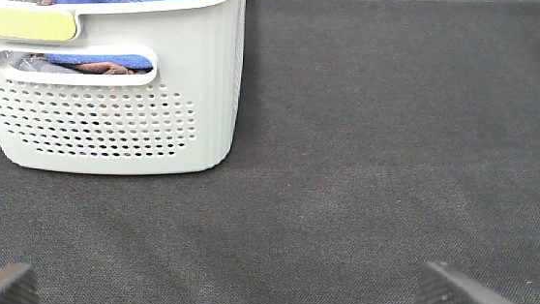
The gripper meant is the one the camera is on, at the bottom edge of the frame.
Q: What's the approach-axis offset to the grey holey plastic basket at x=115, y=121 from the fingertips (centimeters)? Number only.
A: 29.5
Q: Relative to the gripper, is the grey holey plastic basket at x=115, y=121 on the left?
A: Yes
